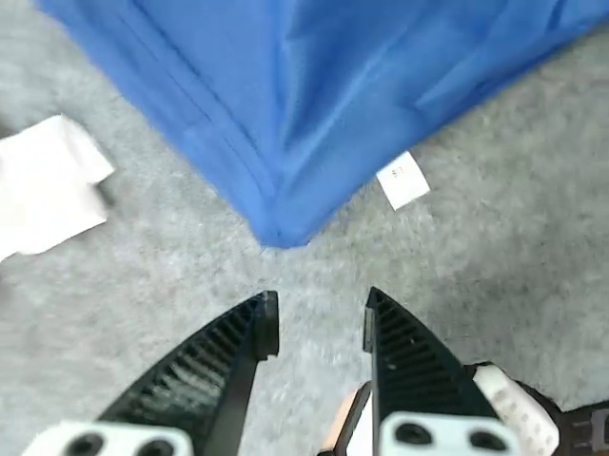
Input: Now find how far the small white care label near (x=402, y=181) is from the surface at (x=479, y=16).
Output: 2.6 inches
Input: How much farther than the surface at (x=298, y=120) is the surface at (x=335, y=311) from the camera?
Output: 1.7 inches
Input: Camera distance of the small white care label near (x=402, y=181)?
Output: 7.1 inches
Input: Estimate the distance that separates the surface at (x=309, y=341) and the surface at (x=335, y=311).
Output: 0.9 inches
